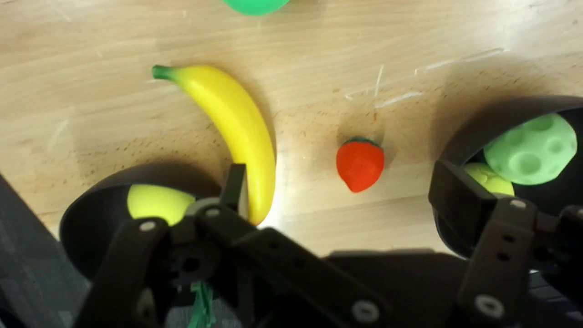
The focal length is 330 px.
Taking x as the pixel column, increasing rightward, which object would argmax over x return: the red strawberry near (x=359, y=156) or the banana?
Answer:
The red strawberry
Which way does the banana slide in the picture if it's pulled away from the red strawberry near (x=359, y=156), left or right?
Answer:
Left
